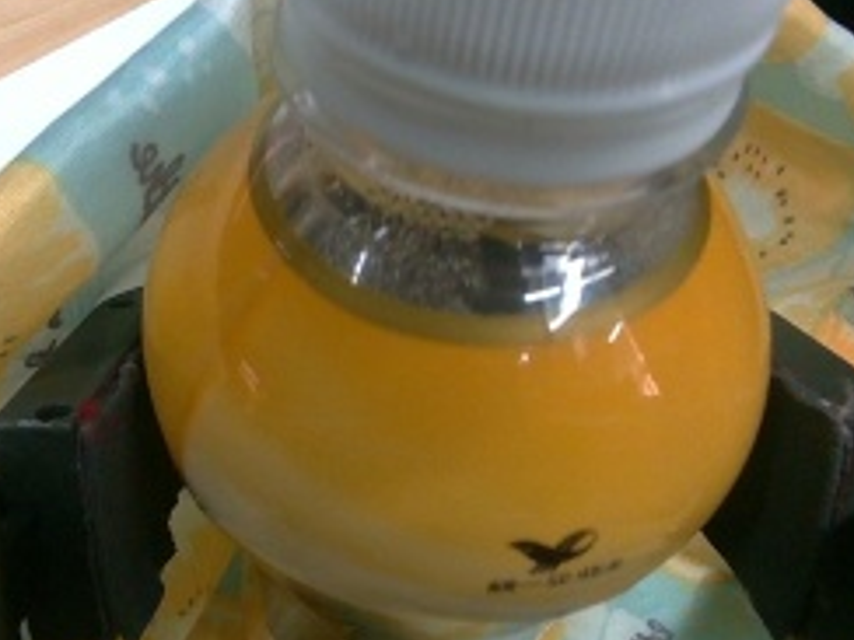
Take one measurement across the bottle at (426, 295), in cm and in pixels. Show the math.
True size ≈ 6.2 cm
Edge pixels: (150, 262), (769, 338)
Size in pixels = √((769 − 150)² + (338 − 262)²) = 624 px
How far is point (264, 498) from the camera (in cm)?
7.0
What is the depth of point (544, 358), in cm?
6.2
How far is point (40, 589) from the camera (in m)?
0.074
